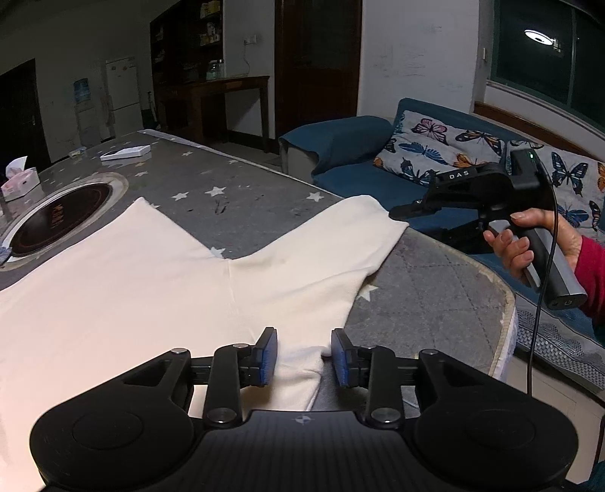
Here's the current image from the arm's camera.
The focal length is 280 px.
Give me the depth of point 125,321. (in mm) 183 mm
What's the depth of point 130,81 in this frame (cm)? 294.5 cm
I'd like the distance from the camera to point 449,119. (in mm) 1226 mm
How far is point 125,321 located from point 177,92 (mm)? 2426 mm
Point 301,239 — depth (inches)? 10.2 in
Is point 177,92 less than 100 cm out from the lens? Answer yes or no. no
